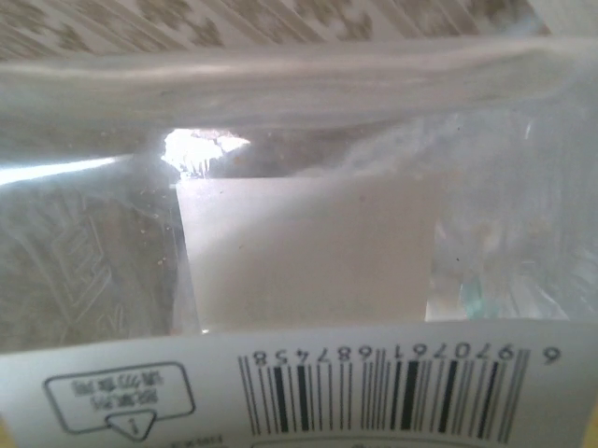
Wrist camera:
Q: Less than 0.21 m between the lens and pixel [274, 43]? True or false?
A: false
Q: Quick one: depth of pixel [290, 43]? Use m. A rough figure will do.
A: 0.47
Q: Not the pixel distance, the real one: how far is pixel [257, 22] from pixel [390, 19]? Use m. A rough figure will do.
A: 0.16
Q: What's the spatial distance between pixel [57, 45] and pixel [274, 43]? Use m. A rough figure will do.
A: 0.31
